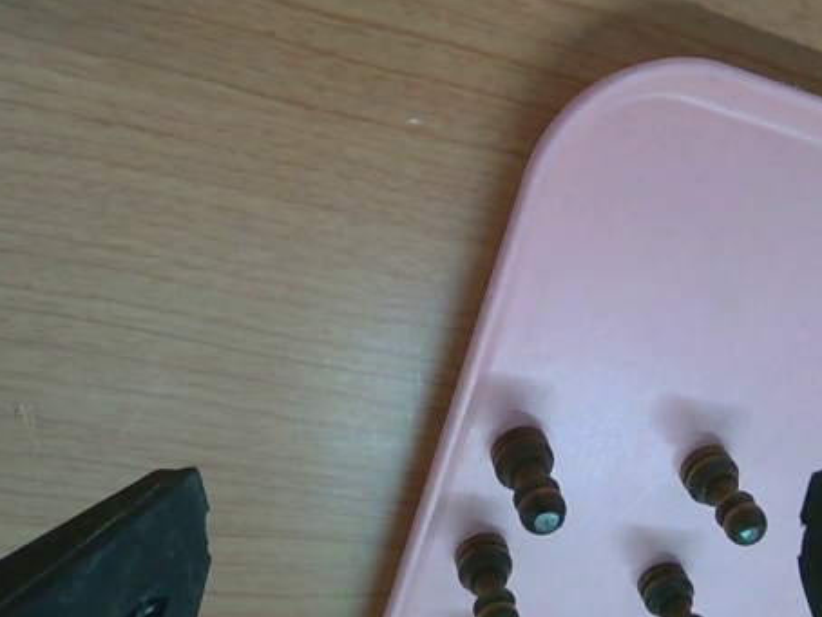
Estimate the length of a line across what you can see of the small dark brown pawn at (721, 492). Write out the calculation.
Physical size ≈ 2.8 cm
Endpoints: (695, 453), (755, 542)
Size in the image = √((755 - 695)² + (542 - 453)²) = 107 px
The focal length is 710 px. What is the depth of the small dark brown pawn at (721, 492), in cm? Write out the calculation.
Depth = focal length · physical size / size in the image = 710 · 2.8 / 107 = 18.6 cm
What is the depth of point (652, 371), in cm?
18.8
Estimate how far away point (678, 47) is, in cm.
16.1
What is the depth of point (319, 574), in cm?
19.3
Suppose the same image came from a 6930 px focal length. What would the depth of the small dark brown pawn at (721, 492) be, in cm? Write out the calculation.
Depth = focal length · physical size / size in the image = 6930 · 2.8 / 107 = 181.3 cm
